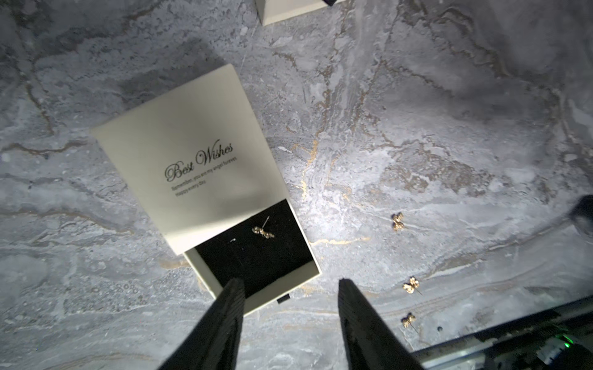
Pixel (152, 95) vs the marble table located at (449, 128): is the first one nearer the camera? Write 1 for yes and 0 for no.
1
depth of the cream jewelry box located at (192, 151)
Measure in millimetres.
Close to 115 mm.
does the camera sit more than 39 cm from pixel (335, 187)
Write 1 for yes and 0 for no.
0
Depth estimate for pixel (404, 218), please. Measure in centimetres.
Pixel (404, 218) sits about 19.5 cm away.
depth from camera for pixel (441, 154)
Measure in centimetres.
18.7 cm.
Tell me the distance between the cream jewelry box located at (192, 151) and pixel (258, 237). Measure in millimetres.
They're about 73 mm apart.
